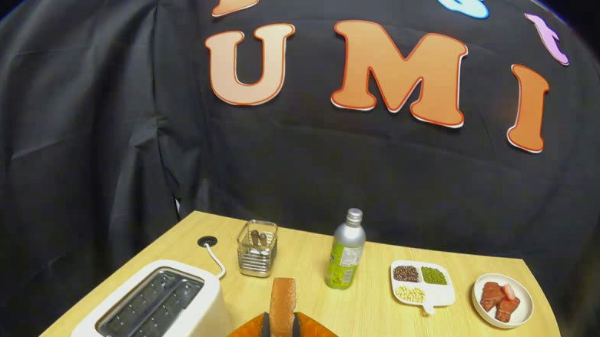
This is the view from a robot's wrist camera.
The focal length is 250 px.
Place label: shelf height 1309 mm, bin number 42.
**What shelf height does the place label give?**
1309 mm

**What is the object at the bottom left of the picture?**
A white toaster

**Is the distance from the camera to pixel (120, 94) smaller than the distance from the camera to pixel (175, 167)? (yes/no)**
Yes

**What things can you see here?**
There is a toaster, a small square container, a bottle, a divided dish, a bowl of food, a table and letters on a black curtain.

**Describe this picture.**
A light wooden table with a few kitchen items and food on it stands in front of a black curtain decorated with large orange letters.

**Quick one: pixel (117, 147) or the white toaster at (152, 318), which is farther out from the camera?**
pixel (117, 147)

